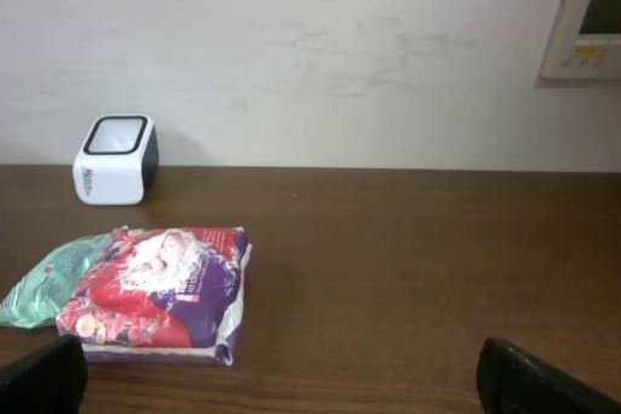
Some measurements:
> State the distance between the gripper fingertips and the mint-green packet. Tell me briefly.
The Euclidean distance from the gripper fingertips to the mint-green packet is 27.8 centimetres.
